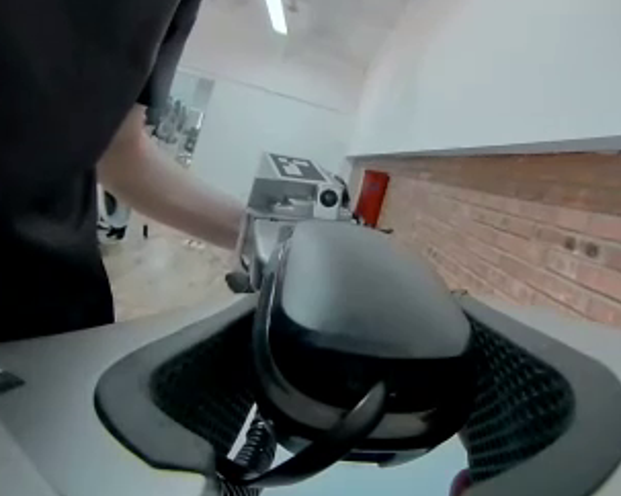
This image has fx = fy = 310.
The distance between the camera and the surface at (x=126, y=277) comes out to 2.4 m.
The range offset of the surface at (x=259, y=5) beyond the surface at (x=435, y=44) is 2.0 m.
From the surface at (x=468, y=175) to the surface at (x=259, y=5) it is 4.0 m.
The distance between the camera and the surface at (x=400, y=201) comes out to 2.0 m.
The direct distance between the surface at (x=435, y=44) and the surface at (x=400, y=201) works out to 1.0 m.
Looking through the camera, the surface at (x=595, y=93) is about 0.4 m away.
